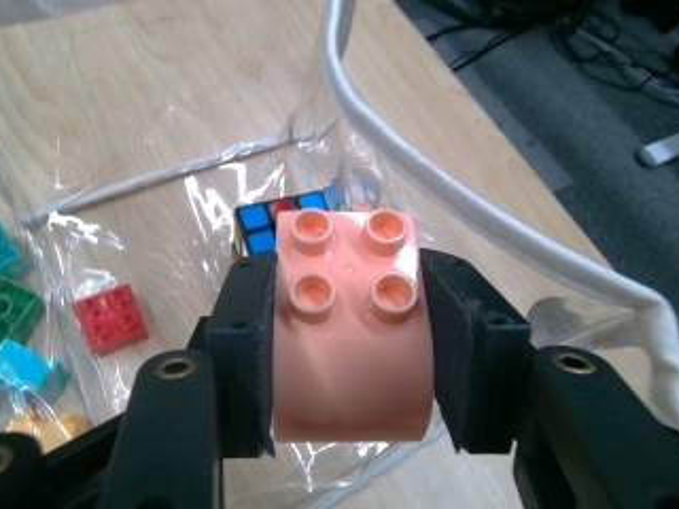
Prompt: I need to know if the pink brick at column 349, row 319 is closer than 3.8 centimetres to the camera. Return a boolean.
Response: false

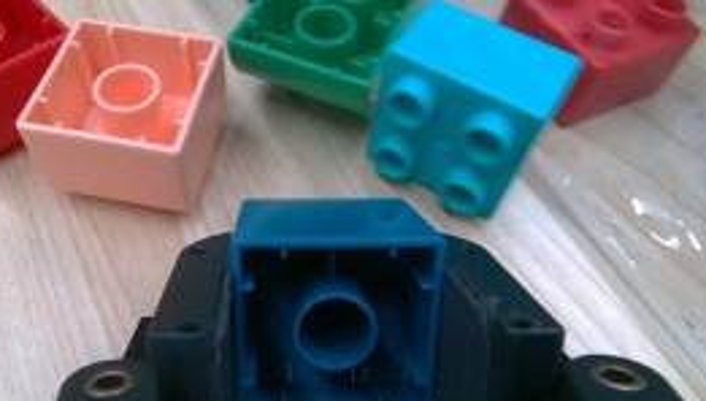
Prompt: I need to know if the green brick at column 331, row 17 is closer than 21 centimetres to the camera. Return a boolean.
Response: true

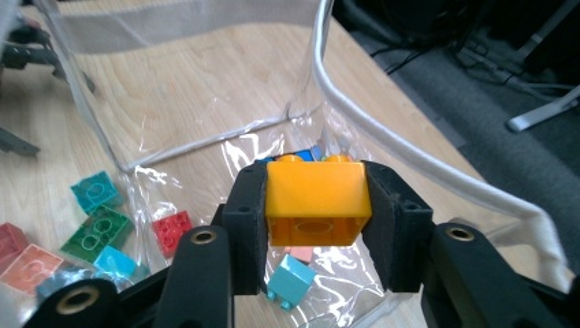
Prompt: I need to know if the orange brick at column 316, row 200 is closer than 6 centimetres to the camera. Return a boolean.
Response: false

